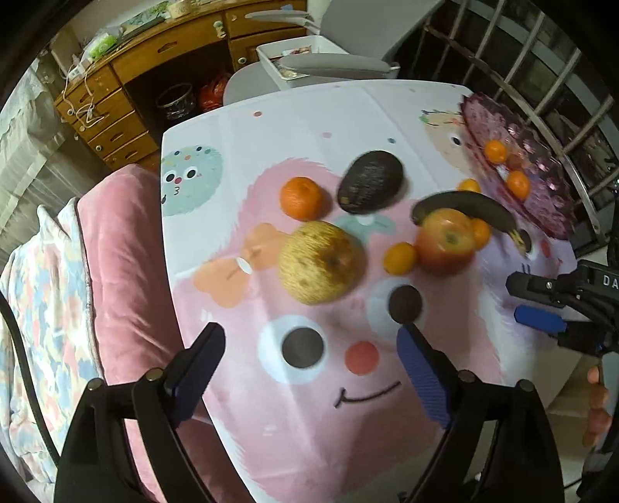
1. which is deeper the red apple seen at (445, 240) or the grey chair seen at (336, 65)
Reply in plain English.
That would be the grey chair.
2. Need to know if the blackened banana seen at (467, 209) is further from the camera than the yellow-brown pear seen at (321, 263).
Yep
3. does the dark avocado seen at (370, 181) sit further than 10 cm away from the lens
Yep
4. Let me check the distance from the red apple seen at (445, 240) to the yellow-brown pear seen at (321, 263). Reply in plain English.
They're about 11.9 cm apart.
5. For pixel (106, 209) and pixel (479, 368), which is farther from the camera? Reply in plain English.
Pixel (106, 209) is further.
